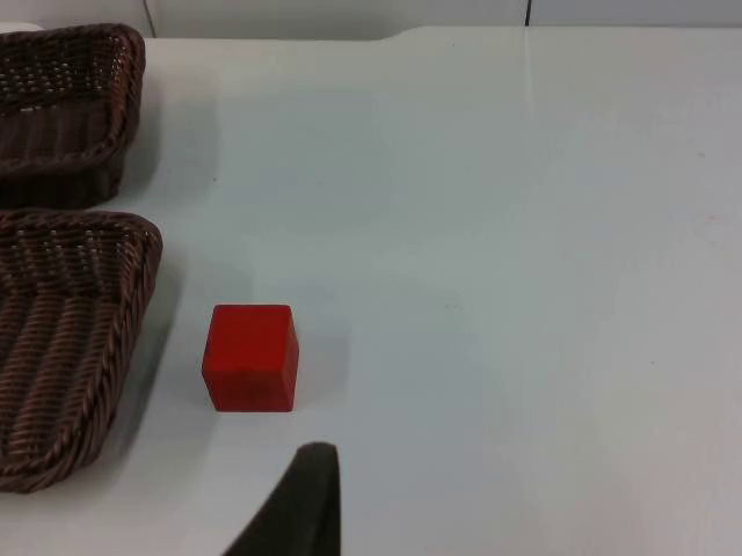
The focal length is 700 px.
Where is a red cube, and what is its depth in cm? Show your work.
Pixel: (252, 358)
Endpoints: (250, 305), (250, 411)
Span in the image = 411 − 305 = 106 px
Physical span ≈ 6.7 cm
Distance from the camera = focal length × physical span / span in the image = 700 × 6.7 / 106 = 44.2 cm
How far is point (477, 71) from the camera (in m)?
0.675
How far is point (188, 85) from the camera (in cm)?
68.0
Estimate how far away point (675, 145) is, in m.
0.593
